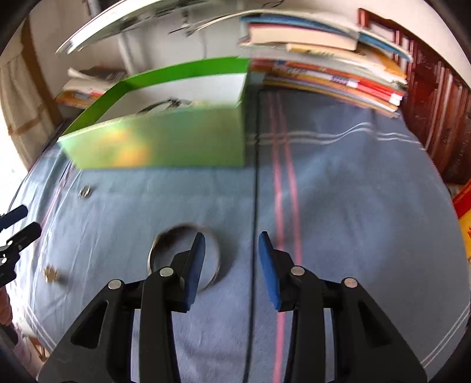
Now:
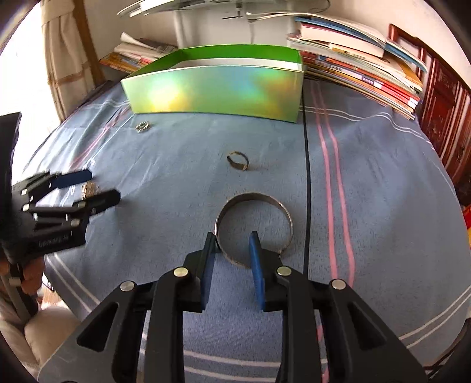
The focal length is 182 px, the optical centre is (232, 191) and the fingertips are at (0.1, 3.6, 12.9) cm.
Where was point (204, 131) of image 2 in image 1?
[138, 199]
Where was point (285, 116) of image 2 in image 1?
[227, 162]
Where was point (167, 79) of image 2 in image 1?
[101, 135]
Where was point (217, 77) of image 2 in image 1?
[148, 127]
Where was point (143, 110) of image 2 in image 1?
[88, 166]
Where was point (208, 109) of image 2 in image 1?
[145, 162]
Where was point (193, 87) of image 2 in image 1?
[126, 141]
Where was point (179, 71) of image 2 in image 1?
[110, 125]
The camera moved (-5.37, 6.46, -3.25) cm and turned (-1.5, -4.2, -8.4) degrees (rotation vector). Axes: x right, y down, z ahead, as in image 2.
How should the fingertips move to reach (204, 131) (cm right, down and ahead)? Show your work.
Same point in image 1: (138, 199)
Lens distortion: noticeable, but triangulation still works here
Corrected for the turn = (138, 199) rotated by (1.5, 4.2, 8.4) degrees = (154, 182)
Disparity in y = 182 - 131 = 51 px
Pixels from centre = 182 - 191 = -9 px
Depth = (focal length * move down - pixels from centre * move ahead) / disparity = (182 * 6.46 - (-9) * (-3.25)) / 51 = (1175.72 - 29.25) / 51 = 1146.47 / 51 = 22.5 cm
Right of the camera ~ -3.7 cm
Down from the camera ~ -7.7 cm
From the fingertips = (right, down, depth) - fingertips = (-3.7, -7.7, 22.5) - (0.1, 3.6, 12.9) = (-3.8, -11.3, 9.6) cm
Would closing now pinch that exact spot? no
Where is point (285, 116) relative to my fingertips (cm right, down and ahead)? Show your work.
Same point in image 1: (227, 162)
Lens distortion: too large to triangulate
Estimated depth ~ 21.2 cm
Right of the camera ~ 6.7 cm
Down from the camera ~ -9.6 cm
From the fingertips = (right, down, depth) - fingertips = (6.7, -9.6, 21.2) - (0.1, 3.6, 12.9) = (6.6, -13.2, 8.3) cm
Would closing now pinch that exact spot? no
